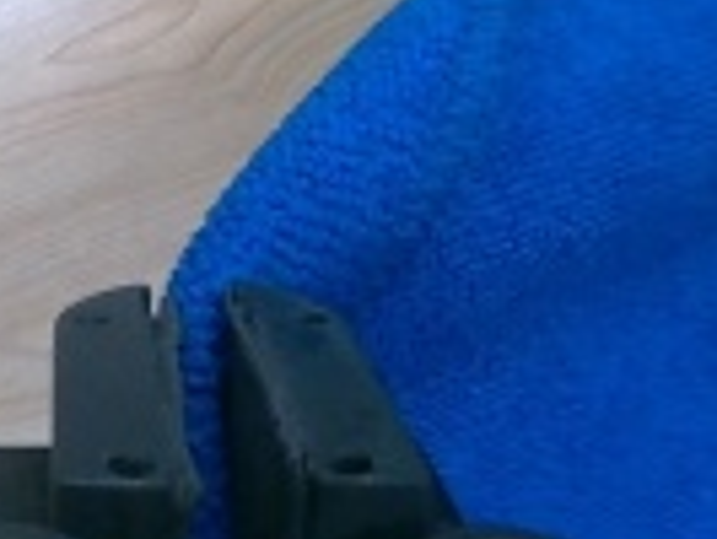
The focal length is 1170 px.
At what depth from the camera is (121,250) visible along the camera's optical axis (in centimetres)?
18.7

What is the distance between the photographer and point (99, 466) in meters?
0.078

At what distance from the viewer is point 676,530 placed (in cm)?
19.0

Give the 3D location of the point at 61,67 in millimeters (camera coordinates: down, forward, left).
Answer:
(-37, 207, 53)

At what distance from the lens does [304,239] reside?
0.138m

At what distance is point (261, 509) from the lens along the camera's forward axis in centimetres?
8.7

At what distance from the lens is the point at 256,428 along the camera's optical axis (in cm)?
9.1

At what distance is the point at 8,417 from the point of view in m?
0.162

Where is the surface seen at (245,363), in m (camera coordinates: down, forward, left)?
(0.008, 0.096, 0.009)

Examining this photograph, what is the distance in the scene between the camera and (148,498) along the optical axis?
7.7cm

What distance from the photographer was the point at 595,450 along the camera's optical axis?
19.2cm
